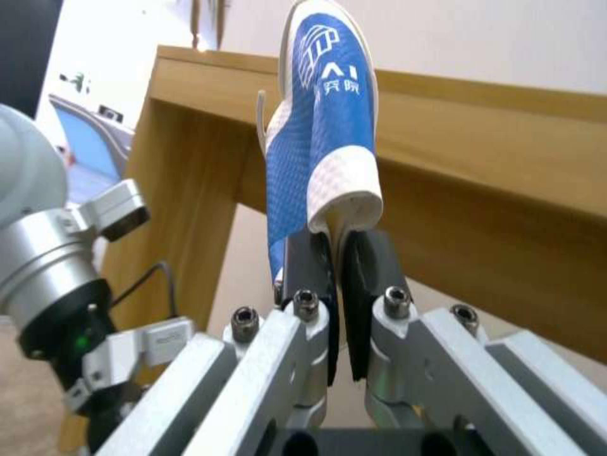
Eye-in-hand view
range point (539, 285) to point (208, 81) (inches): 30
point (539, 285) minus point (430, 141) depth (inches): 10
point (586, 114) range from camera (inches): 12
depth to point (575, 122) (inches): 12
